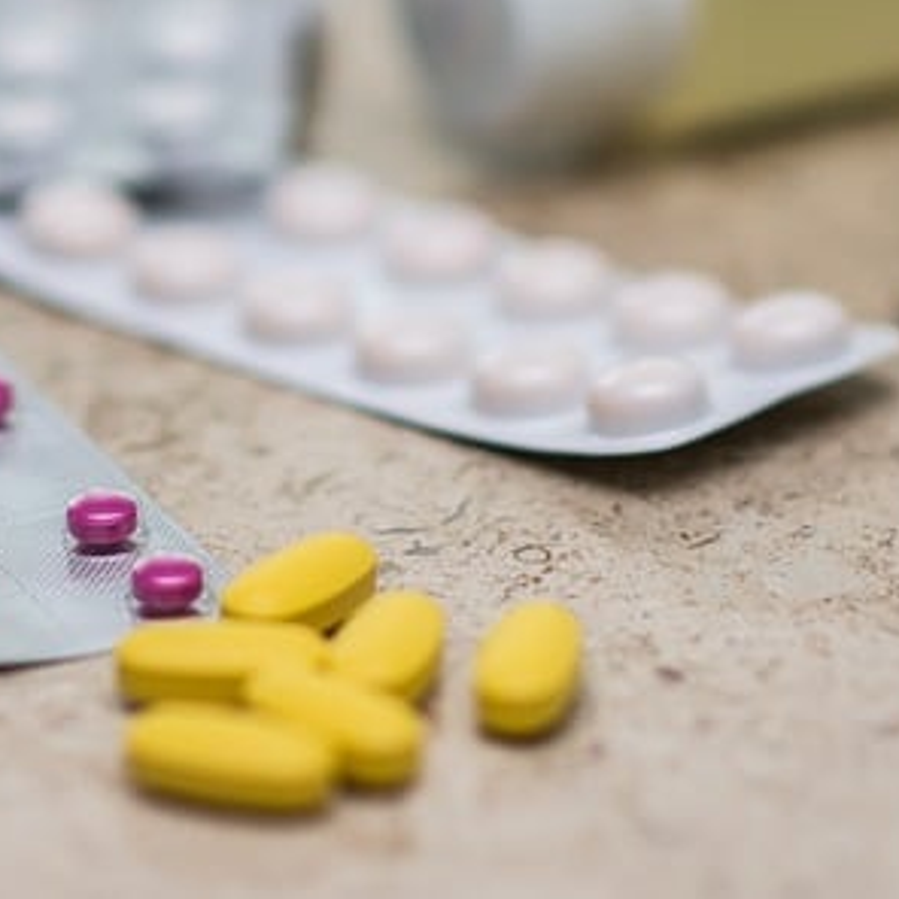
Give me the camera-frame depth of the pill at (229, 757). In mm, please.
The camera is 326 millimeters from the pill at (229, 757).
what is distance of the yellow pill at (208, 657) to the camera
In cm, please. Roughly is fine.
It's 34 centimeters away.
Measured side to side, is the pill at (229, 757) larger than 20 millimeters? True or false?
False
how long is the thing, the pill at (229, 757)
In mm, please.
Approximately 16 millimeters.
